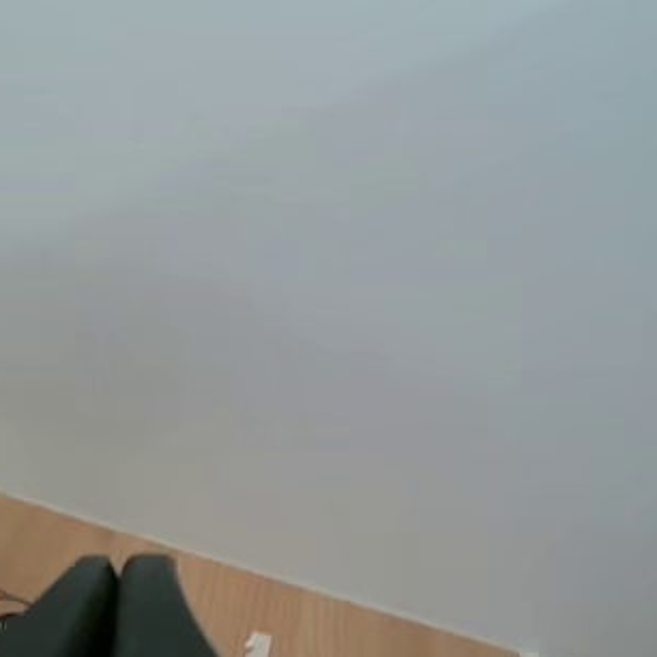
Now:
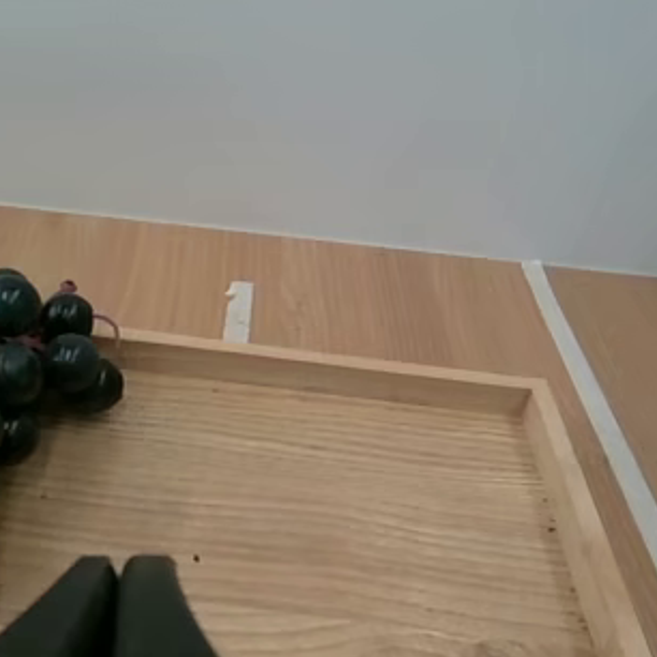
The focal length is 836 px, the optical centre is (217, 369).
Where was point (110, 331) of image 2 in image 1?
out of view
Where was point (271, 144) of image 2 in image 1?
[307, 510]
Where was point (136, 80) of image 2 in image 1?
[200, 437]
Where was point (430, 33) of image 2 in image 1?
[457, 449]
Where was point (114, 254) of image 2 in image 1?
hidden
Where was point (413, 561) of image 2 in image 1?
out of view
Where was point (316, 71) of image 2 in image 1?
[356, 460]
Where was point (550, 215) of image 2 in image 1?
[550, 616]
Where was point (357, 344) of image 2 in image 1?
out of view
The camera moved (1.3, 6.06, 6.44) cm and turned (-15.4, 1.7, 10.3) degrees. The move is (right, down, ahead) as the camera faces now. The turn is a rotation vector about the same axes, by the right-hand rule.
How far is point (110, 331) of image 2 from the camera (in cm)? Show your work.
Same point in image 1: out of view, so can't triangulate
Depth ≈ 34.4 cm
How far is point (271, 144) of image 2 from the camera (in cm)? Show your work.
Same point in image 1: (307, 510)
Lens distortion: small
Without the rotation = (307, 510) rotated by (15.4, -1.7, -10.3) degrees = (285, 269)
Disparity in y = 269 - 144 = 125 px
Pixels from centre = 269 - 369 = -100 px
Depth = (focal length × move down - pixels from centre × move ahead) / disparity = (836 × 6.06 - (-100) × 6.44) / 125 = (5066.16 - (-644)) / 125 = 5710.16 / 125 = 45.7 cm
